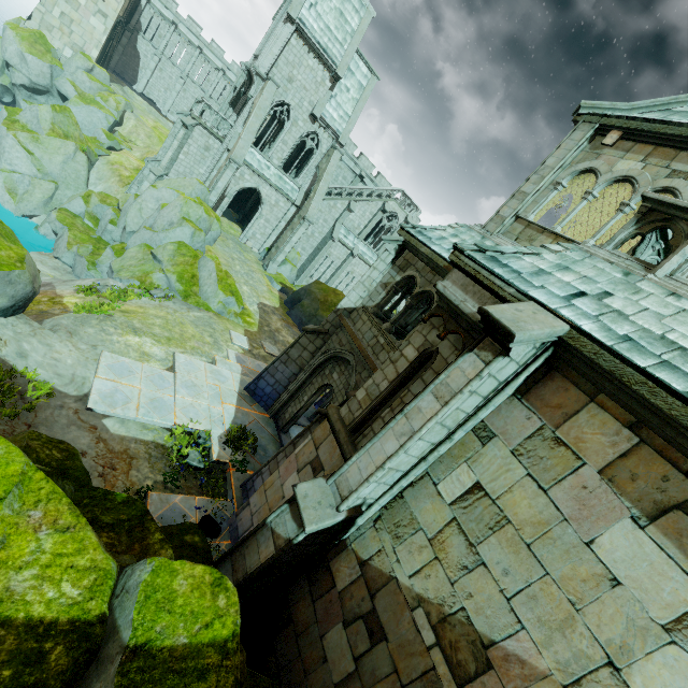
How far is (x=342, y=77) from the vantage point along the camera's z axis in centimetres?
2719

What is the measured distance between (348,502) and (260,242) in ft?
101

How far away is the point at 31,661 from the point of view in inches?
92.1

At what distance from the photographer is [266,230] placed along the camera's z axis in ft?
106

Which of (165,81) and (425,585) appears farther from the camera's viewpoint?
(165,81)

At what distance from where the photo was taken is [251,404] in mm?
13180

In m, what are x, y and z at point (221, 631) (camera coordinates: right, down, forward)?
(-1.03, 2.43, 2.91)

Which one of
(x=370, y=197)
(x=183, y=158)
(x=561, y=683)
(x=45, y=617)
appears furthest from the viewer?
(x=370, y=197)

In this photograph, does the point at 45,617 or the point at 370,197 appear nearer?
the point at 45,617

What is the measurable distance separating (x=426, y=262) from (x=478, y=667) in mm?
8951

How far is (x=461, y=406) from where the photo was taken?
16.7ft

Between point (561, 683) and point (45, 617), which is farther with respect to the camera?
point (561, 683)

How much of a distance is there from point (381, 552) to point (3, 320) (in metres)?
10.1

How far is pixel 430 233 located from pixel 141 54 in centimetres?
6133

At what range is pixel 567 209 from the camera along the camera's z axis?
36.6 feet

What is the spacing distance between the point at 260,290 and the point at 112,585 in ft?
76.8

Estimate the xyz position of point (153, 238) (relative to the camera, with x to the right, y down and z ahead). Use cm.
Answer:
(-1141, -633, 2058)

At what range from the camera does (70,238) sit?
23.1m

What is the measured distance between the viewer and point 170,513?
800 cm

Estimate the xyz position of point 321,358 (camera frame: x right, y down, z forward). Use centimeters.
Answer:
(-80, 53, 1249)

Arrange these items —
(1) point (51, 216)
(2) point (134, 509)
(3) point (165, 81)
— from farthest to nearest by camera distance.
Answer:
(3) point (165, 81), (1) point (51, 216), (2) point (134, 509)

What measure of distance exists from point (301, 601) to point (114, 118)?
4944cm

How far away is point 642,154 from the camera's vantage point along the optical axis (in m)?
8.42
